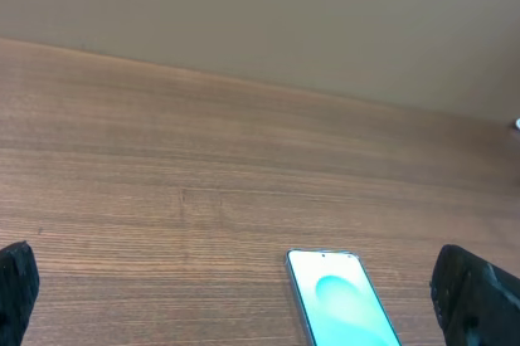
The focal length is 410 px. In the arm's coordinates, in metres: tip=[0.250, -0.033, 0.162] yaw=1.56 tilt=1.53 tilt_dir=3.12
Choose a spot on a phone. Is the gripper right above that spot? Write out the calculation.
Phone: at (345, 318)
Where the gripper would land: below the image
Error right in the image ≈ 0.129 m
Error up in the image ≈ 0.126 m
Image right, in the arm's axes = (cos(yaw), sin(yaw)) = (cos(1.56), sin(1.56)) = (0.011, 1.000)
Image up, in the arm's axes = (-sin(yaw), cos(yaw)) = (-1.000, 0.011)
Move = error right · image right + error up · image up = 0.129 · (0.011, 1.000) + 0.126 · (-1.000, 0.011) = (-0.125, 0.130) m
Goal = tip + move = (0.250, -0.033) + (-0.125, 0.130) = (0.125, 0.097) m
Distance to move = √((-0.125)² + 0.130²) = 0.180 m
Lined up (within 0.02 m)? 0.180 ≥ 0.02, so no
